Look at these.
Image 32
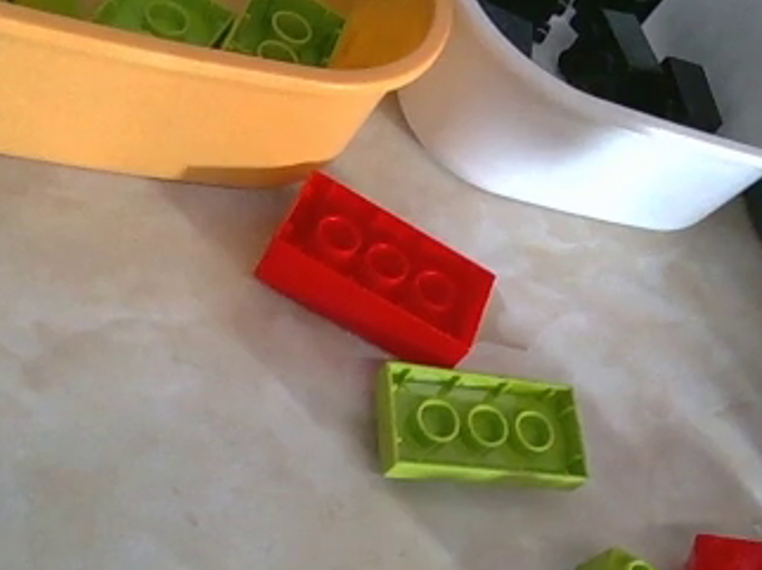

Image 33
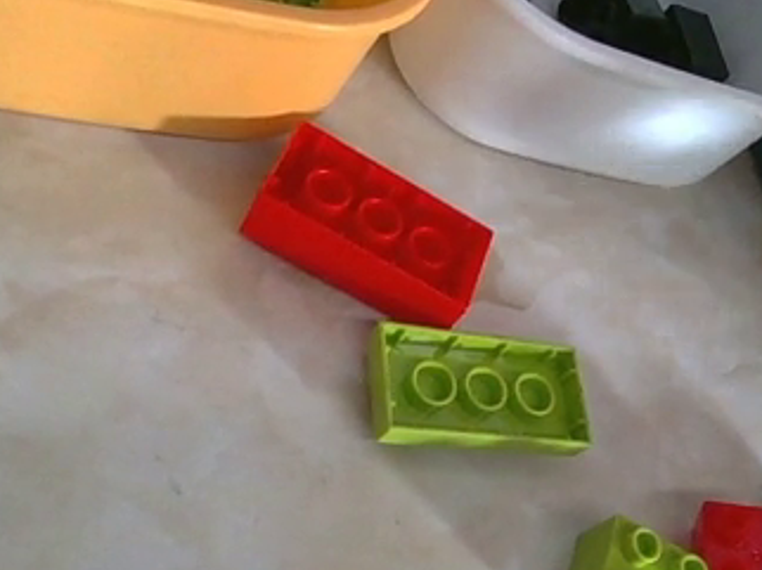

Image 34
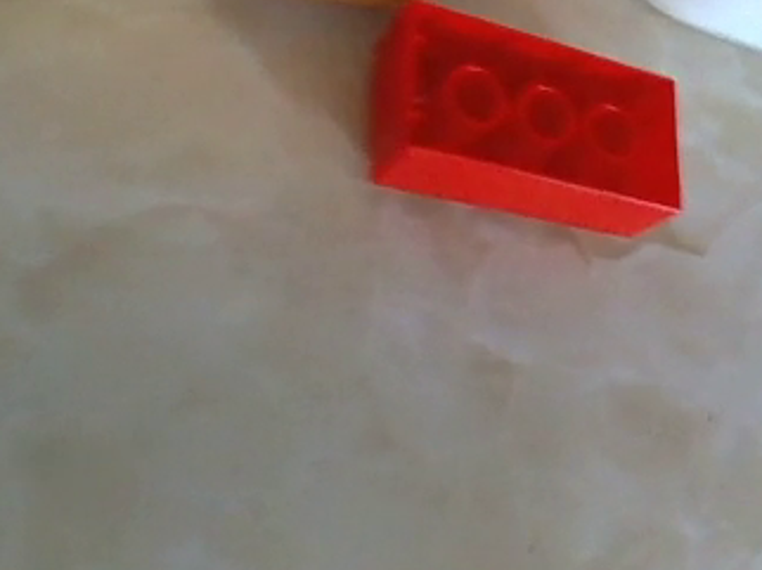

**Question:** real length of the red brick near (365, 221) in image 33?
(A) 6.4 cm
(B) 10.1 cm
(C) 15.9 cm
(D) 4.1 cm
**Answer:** A

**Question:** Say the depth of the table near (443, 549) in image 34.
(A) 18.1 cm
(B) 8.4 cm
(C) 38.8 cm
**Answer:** A

